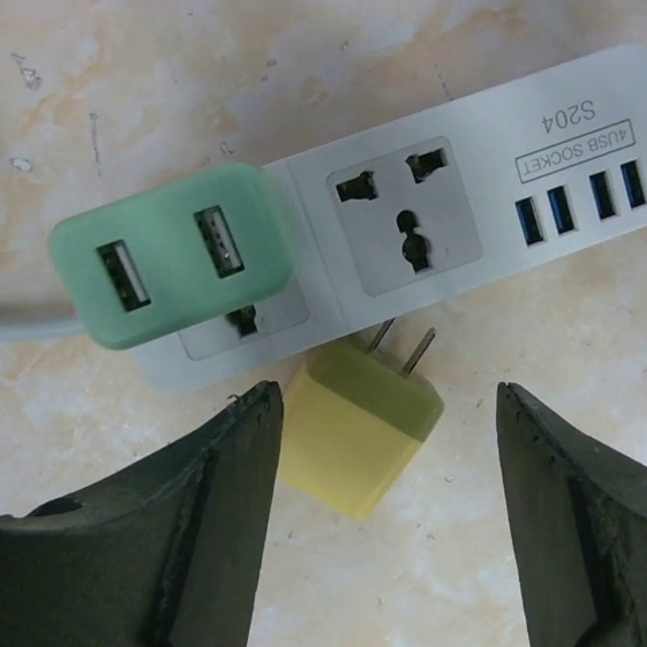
To touch the white power strip and then the green USB adapter, should the gripper travel to the left or right? left
Dragging a cursor across the photo from the right edge to the left edge, which would it pass first, the green USB adapter or the white power strip? the white power strip
Would `dist(the green USB adapter) < dist(the white power strip)` evaluate to true, with dist measured from the camera? yes
When rendering a z-buffer whose values increase with distance from the camera, which has the smaller value, the green USB adapter or the white power strip? the green USB adapter
